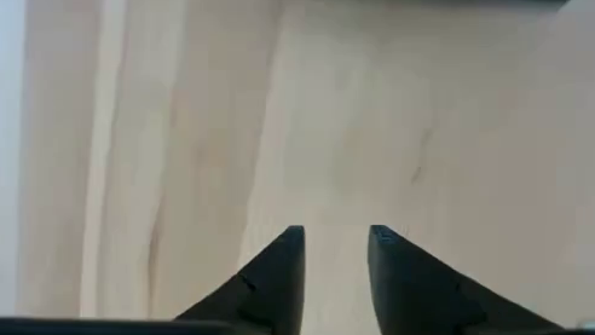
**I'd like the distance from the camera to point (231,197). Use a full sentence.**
From the viewpoint of this photo, point (231,197) is 19.5 cm away.

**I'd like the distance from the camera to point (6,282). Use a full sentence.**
From the viewpoint of this photo, point (6,282) is 23.6 cm away.

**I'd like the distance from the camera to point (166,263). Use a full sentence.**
From the viewpoint of this photo, point (166,263) is 20.9 cm away.

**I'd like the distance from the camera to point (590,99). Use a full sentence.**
From the viewpoint of this photo, point (590,99) is 15.6 cm away.

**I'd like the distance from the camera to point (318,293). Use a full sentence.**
From the viewpoint of this photo, point (318,293) is 19.2 cm away.

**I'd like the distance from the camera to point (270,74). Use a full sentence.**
From the viewpoint of this photo, point (270,74) is 18.3 cm away.

